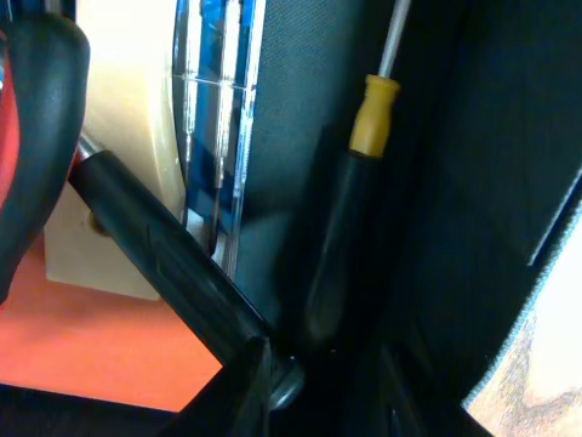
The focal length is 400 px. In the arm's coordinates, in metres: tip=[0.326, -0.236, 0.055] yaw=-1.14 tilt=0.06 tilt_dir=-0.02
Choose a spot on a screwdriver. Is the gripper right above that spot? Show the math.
Screwdriver: at (327, 268)
Where the gripper would land: (323, 277)
Offset right in the image ~ 0.002 m
Offset up in the image ~ 0.002 m
Image right, in the arm's axes = (cos(yaw), sin(yaw)) = (cos(-1.14), sin(-1.14)) = (0.418, -0.909)
Image up, in the arm's axes = (-sin(yaw), cos(yaw)) = (0.909, 0.418)
Move = offset right * image right + offset up * image up = 0.002 * (0.418, -0.909) + 0.002 * (0.909, 0.418) = (0.003, -0.001) m
New position = tip + move = (0.326, -0.236) + (0.003, -0.001) = (0.329, -0.237) m
Distance to move = sqrt(0.003**2 + (-0.001)**2) = 0.003 m
Lined up (within 0.02 m)? 0.003 < 0.02, so yes
